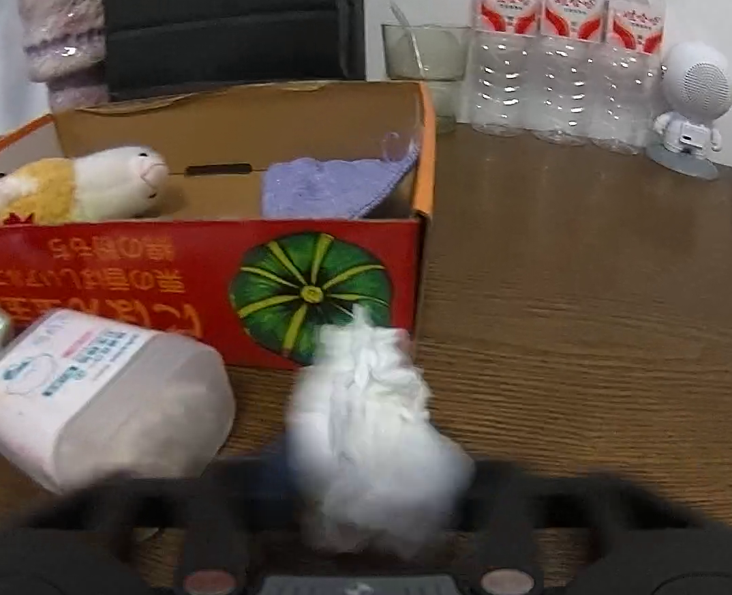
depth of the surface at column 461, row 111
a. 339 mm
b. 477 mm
b
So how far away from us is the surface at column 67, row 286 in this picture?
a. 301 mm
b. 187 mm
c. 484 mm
b
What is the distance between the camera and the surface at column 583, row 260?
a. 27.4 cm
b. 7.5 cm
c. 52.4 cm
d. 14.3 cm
a
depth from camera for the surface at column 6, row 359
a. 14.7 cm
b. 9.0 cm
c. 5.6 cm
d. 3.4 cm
a
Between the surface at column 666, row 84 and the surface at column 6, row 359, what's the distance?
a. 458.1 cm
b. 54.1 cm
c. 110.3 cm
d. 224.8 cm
b
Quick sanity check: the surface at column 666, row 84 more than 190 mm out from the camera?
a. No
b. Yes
b
